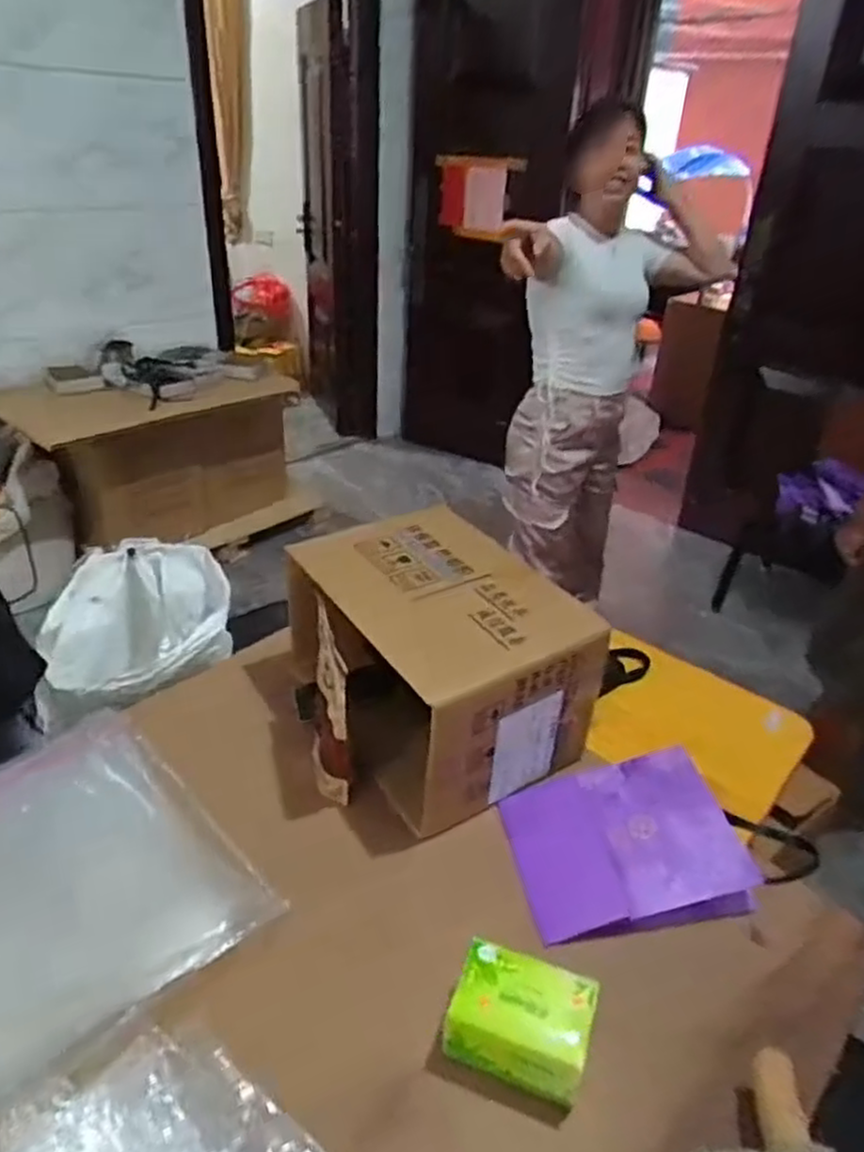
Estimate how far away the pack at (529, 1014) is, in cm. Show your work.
Endpoints: (449, 999), (588, 1052)
Actual size ≈ 14.6 cm
Apparent size = √((588 - 449)² + (1052 - 999)²) = 149 px
Focal length ≈ 740 px
Depth = focal length × actual size / apparent size = 740 × 14.6 / 149 = 72.5 cm
